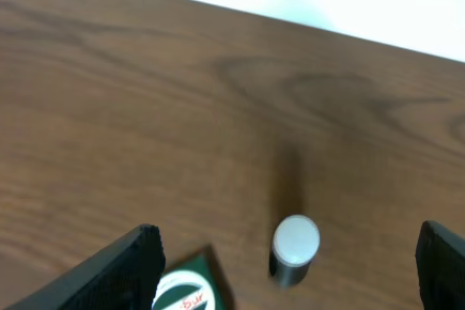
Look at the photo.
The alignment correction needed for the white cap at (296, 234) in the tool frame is 0.01 m to the right and 0.10 m down.
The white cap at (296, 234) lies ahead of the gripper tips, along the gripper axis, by 0.10 m.
